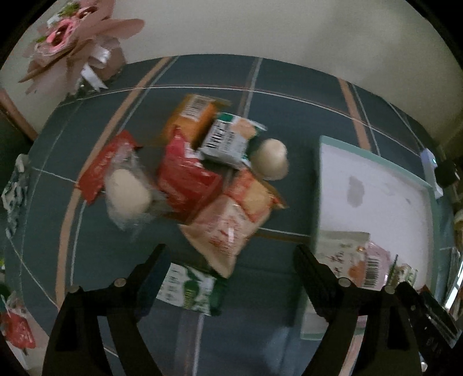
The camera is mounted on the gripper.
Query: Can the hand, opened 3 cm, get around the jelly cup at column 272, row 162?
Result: no
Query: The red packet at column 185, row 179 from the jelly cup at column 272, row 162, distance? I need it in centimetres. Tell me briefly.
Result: Roughly 9.3 cm.
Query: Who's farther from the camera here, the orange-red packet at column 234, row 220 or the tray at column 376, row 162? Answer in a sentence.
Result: The tray is the farther one.
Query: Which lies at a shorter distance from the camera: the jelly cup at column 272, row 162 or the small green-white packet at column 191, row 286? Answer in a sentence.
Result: It looks like the small green-white packet is nearer.
